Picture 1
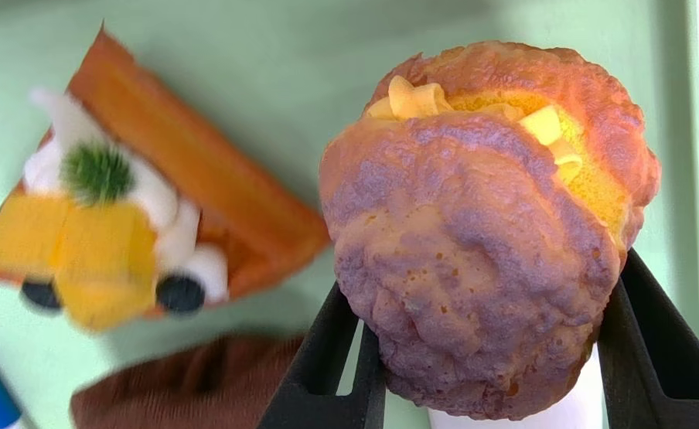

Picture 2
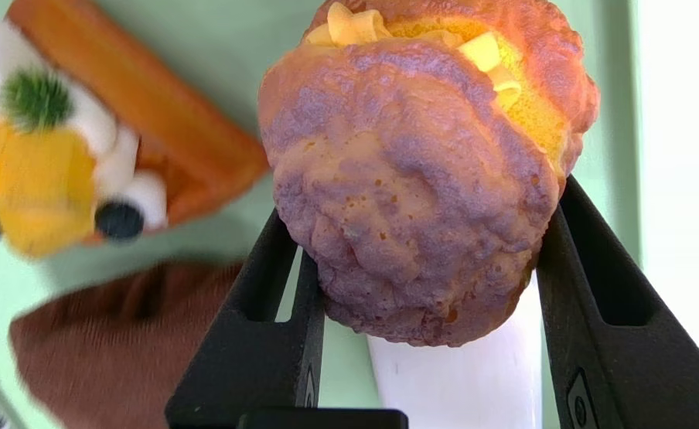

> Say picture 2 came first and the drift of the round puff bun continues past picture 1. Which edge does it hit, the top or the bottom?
the bottom
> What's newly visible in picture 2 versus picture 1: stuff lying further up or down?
down
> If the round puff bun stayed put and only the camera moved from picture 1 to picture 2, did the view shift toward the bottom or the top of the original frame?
the bottom
